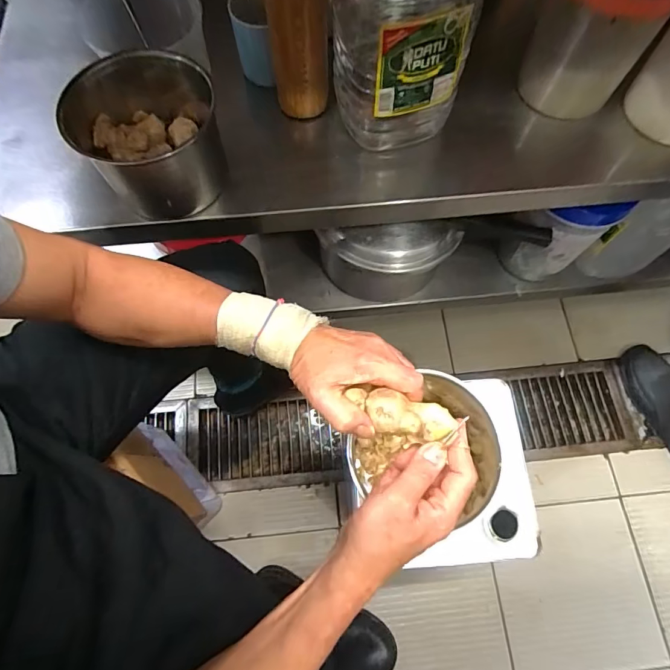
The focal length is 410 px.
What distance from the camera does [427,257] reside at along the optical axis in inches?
26.22

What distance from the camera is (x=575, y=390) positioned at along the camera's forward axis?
99.7cm

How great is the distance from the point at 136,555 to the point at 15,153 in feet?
1.712

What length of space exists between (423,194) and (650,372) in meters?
0.790

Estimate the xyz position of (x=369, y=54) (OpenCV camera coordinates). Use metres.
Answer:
(0.041, -0.341, 0.503)

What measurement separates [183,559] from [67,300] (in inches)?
11.94

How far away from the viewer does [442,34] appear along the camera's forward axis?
1.375 ft

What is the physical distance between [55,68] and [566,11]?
637mm

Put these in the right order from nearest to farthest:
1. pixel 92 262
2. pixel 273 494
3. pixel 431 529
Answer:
pixel 431 529 → pixel 92 262 → pixel 273 494

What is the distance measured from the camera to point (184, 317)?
41.8 cm

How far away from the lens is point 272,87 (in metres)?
0.572

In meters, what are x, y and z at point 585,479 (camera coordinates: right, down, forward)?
(0.556, 0.321, 0.918)

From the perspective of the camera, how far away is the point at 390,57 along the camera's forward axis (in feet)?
1.387

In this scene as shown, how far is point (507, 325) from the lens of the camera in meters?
0.963

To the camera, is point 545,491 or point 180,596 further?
point 545,491

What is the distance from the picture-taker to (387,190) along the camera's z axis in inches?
20.62

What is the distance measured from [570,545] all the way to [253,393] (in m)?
0.744

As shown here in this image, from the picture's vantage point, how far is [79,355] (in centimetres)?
45.8

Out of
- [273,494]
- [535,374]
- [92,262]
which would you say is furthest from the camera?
[535,374]

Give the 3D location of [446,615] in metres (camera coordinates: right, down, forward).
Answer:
(0.225, 0.567, 0.836)

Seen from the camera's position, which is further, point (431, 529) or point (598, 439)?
point (598, 439)

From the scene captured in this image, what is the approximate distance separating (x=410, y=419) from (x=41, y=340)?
16.26 inches
